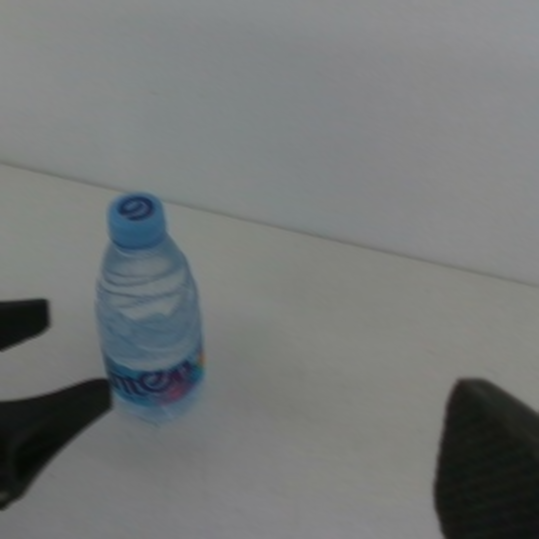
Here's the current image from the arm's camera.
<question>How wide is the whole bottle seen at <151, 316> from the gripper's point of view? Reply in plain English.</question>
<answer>The width of the whole bottle seen at <151, 316> is 2.4 inches.</answer>
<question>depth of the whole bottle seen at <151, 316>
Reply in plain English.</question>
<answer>The z-distance from the camera to the whole bottle seen at <151, 316> is 17.4 inches.</answer>
